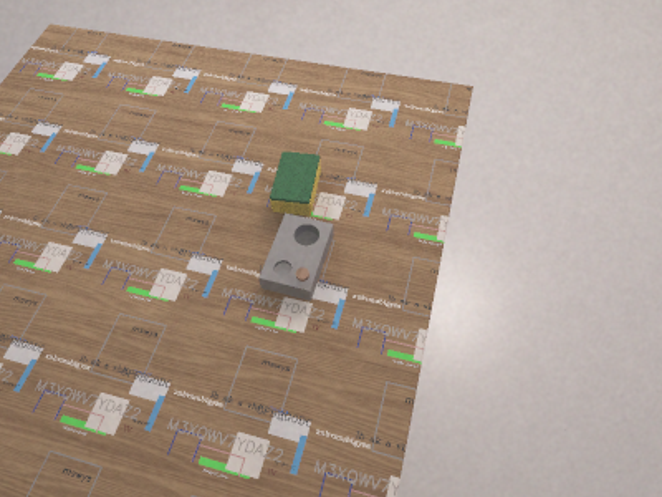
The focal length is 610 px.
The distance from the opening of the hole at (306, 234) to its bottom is 18 mm.
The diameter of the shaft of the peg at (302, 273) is 18 mm.
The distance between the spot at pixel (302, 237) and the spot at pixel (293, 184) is 81 mm.
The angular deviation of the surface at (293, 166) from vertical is 90 degrees.
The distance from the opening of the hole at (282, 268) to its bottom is 6 mm.
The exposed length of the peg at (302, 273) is 6 mm.
